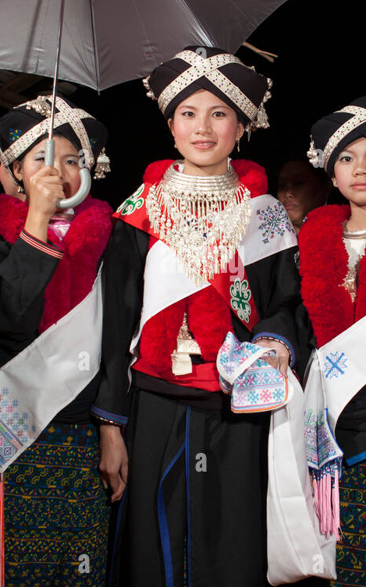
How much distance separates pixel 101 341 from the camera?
6.42ft

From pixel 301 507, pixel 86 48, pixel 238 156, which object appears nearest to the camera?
pixel 301 507

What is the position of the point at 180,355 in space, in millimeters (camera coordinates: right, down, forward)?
(-6, 184, 1894)

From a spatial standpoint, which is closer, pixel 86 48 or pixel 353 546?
pixel 353 546

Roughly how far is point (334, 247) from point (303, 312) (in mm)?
233

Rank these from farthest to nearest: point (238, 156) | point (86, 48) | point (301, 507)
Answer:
point (238, 156) → point (86, 48) → point (301, 507)

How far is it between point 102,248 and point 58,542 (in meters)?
0.88

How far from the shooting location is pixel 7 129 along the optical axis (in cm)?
198

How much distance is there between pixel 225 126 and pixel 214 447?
37.4 inches

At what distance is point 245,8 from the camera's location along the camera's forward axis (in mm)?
2115

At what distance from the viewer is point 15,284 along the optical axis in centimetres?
175

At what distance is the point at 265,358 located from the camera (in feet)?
5.68

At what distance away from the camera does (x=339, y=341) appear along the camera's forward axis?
6.05 ft

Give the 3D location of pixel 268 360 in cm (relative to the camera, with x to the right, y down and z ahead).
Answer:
(23, 18, 173)

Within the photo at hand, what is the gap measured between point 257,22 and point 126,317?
3.54 ft

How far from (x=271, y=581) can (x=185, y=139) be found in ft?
4.25

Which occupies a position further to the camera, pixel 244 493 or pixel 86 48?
pixel 86 48

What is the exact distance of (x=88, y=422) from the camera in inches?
77.6

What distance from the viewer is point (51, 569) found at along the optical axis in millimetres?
1879

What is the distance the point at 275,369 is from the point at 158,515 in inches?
22.1

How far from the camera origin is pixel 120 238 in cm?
200

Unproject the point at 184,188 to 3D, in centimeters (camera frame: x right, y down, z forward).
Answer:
(1, -32, 194)

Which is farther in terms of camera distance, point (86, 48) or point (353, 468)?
point (86, 48)
